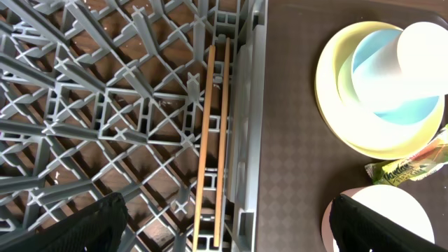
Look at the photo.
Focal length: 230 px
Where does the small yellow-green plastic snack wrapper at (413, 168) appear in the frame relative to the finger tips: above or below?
Above.
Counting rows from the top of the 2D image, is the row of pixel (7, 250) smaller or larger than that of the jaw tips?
Larger.
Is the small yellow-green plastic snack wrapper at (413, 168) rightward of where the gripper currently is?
Yep.
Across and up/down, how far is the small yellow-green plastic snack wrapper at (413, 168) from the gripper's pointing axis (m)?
0.244m to the right and 0.105m down.
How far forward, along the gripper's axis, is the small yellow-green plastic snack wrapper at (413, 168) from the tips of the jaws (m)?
0.168m.
